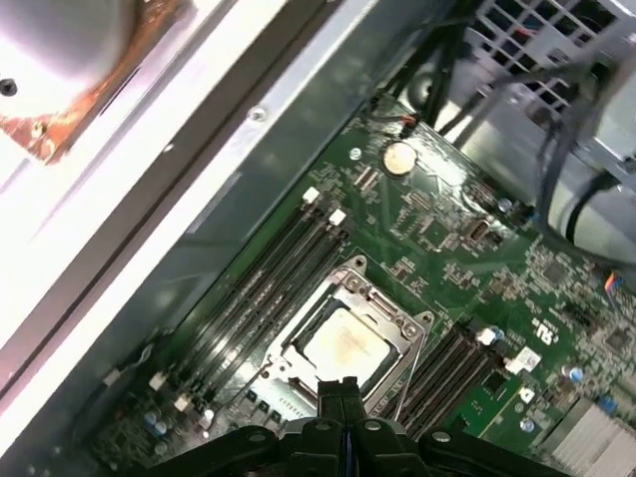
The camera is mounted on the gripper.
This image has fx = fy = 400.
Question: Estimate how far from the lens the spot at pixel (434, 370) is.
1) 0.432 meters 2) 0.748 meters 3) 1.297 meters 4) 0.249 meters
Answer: 4

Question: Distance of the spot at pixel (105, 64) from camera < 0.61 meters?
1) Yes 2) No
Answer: 1

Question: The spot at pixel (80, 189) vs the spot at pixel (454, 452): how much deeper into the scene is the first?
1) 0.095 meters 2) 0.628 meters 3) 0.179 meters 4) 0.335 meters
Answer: 3

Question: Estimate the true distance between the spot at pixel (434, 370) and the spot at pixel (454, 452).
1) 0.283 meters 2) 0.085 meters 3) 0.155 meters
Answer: 3

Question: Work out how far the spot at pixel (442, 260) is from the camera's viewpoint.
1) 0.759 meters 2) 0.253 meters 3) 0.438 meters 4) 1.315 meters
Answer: 2

